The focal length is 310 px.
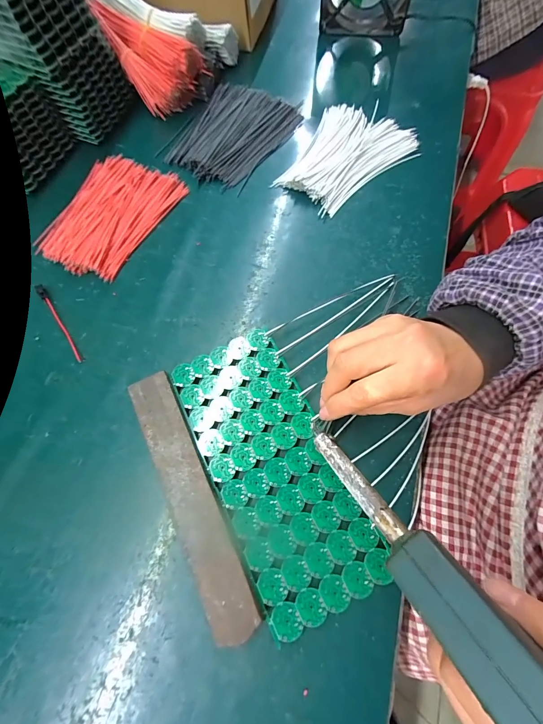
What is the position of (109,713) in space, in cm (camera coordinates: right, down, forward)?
(-10.6, 22.9, 20.3)

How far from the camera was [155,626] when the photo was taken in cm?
21.8

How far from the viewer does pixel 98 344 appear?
0.304m

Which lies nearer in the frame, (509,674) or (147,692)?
(509,674)

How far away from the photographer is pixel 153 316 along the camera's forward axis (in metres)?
0.313

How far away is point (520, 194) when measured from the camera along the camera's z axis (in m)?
0.605

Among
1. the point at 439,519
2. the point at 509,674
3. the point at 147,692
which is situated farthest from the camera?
the point at 439,519

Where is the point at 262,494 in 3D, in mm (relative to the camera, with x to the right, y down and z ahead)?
(-7, 102, 239)

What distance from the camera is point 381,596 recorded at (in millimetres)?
213

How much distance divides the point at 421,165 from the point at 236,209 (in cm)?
22.4

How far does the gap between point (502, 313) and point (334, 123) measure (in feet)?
1.040

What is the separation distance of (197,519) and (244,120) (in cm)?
45.3

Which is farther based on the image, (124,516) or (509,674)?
(124,516)

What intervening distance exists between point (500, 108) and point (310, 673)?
129.1 centimetres

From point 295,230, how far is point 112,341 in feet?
0.731

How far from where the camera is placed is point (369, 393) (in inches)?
8.33

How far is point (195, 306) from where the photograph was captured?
0.314 meters

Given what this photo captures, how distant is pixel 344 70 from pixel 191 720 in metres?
0.778

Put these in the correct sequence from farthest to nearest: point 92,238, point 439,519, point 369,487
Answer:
point 92,238 > point 439,519 > point 369,487

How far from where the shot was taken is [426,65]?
0.430 metres

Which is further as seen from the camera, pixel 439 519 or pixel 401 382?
pixel 439 519

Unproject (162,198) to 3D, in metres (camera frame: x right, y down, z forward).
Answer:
(-0.128, -0.193, 0.368)

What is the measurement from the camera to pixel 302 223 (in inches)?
13.62
